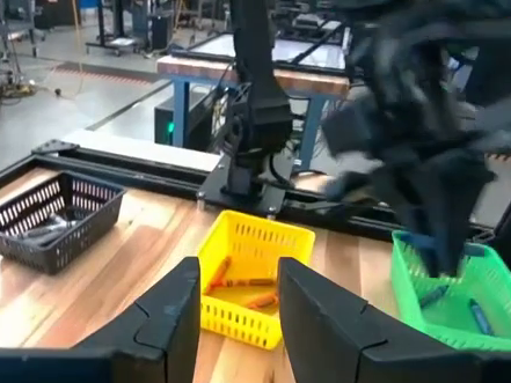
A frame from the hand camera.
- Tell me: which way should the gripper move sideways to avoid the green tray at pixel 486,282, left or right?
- left
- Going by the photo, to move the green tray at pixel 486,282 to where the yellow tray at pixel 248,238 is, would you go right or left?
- left
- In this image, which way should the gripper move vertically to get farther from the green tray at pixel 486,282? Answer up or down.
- up
